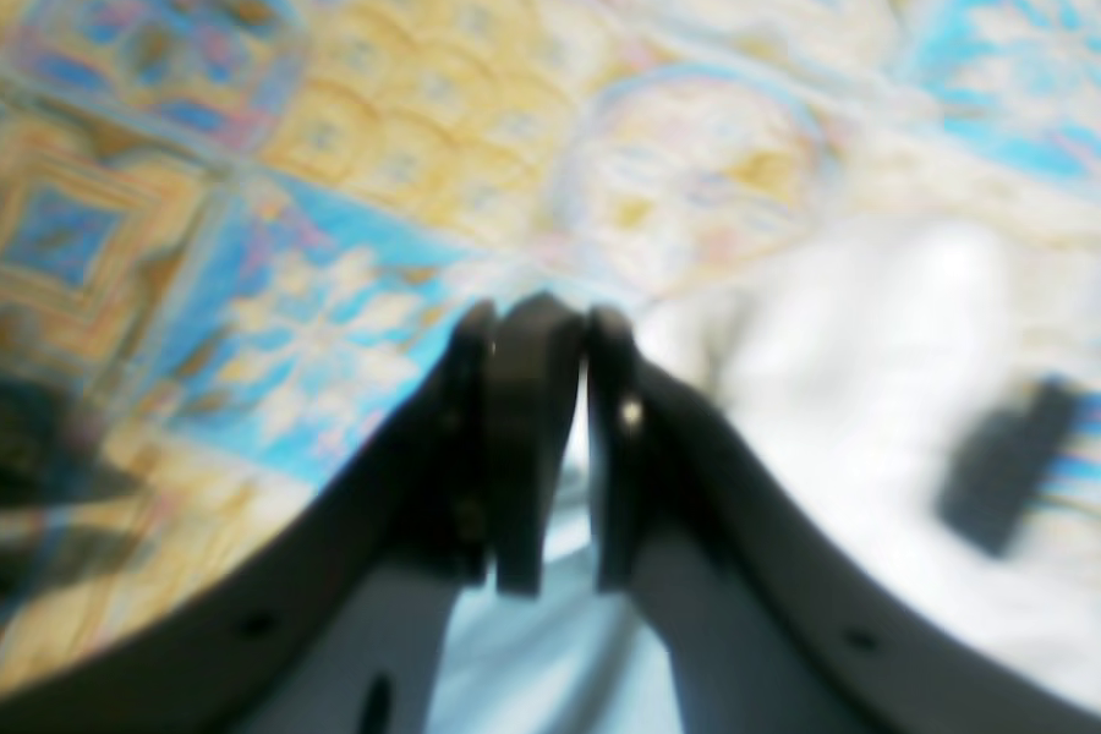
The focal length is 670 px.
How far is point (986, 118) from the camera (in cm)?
22.2
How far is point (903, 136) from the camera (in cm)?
22.1
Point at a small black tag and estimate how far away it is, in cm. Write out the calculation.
Location: (998, 467)
Edge pixels: (962, 536), (1051, 378)
Span in pixels = √((1051 - 962)² + (536 - 378)²) = 181 px
True span ≈ 6.0 cm
Depth = focal length · true span / span in pixels = 670 · 6.0 / 181 = 22.2 cm
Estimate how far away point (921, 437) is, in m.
0.215
